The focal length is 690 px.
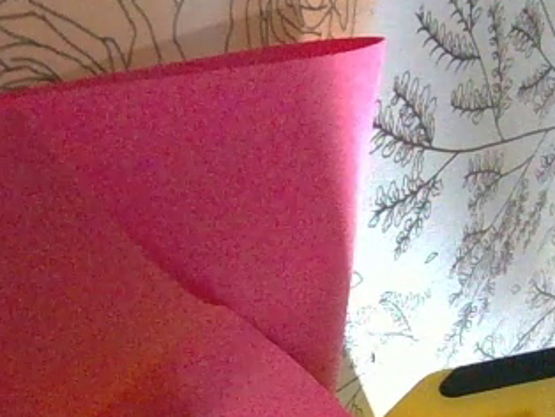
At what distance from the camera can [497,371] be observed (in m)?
0.128

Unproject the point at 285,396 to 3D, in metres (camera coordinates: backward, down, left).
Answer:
(-0.106, 0.029, -0.001)

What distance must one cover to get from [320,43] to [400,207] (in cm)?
4.2

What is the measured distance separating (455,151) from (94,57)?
0.088 m

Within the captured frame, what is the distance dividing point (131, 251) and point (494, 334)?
136 mm

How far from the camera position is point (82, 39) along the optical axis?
6.4cm

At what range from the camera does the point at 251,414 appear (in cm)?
10.0

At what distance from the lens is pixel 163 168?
0.242 ft

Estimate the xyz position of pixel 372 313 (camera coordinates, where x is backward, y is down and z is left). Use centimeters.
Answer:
(-12.8, 1.9, -1.7)

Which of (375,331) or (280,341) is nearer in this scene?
(280,341)

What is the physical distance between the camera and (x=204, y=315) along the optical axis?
86 millimetres

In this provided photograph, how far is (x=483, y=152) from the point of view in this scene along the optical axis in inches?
5.83

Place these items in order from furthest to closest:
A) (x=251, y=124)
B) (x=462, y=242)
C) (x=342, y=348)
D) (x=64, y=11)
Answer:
(x=462, y=242) > (x=342, y=348) > (x=251, y=124) > (x=64, y=11)

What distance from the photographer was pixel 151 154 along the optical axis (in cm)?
7.2

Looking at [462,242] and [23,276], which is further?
[462,242]

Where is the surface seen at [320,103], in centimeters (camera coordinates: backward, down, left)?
(-9.1, -1.4, -0.5)

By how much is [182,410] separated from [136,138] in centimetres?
3.8

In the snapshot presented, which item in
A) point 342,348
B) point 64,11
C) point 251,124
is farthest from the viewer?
point 342,348

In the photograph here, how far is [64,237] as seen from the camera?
0.215 feet

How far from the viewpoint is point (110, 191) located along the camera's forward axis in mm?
69

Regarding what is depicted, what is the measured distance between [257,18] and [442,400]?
0.078m

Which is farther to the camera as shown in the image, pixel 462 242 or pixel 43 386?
pixel 462 242
